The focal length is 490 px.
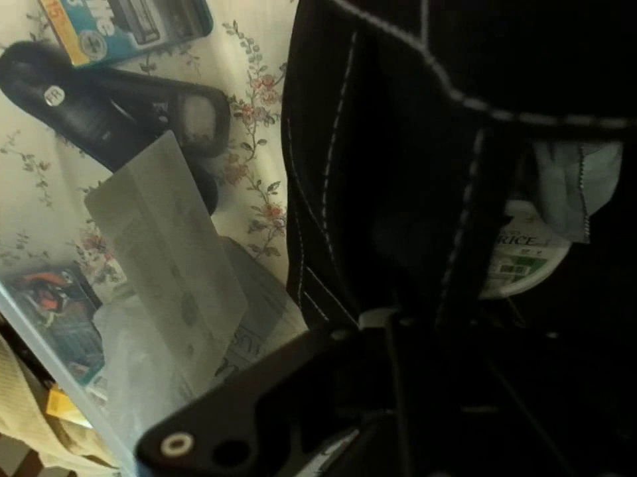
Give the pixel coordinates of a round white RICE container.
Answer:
(527, 258)

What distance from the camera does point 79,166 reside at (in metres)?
0.46

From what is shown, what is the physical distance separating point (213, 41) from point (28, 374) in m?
0.42

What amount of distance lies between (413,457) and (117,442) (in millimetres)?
219

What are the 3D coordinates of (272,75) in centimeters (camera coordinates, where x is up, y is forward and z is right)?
(13.4, 40.0, -3.8)

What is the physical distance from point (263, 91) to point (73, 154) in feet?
0.62

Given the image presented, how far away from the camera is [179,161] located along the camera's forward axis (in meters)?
0.33

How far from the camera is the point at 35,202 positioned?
0.48 meters

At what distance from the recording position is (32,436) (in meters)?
0.55

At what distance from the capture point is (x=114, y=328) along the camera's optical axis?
395mm

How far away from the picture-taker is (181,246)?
31.5 centimetres

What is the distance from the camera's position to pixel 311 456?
110 millimetres

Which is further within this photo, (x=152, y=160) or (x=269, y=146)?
(x=269, y=146)

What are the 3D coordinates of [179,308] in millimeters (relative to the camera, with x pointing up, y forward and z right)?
(-44, 306, -87)

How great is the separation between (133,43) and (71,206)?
194mm

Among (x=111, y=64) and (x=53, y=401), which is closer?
(x=111, y=64)

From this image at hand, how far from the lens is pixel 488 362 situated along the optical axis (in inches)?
4.08
